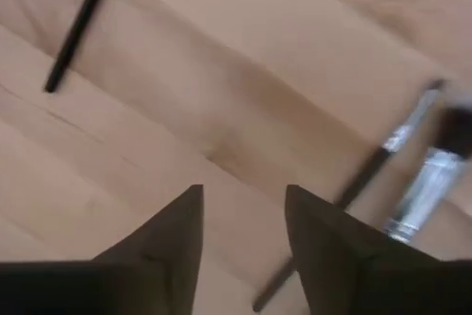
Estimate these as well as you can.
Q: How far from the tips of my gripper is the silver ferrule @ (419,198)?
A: It measures 9.3 cm.
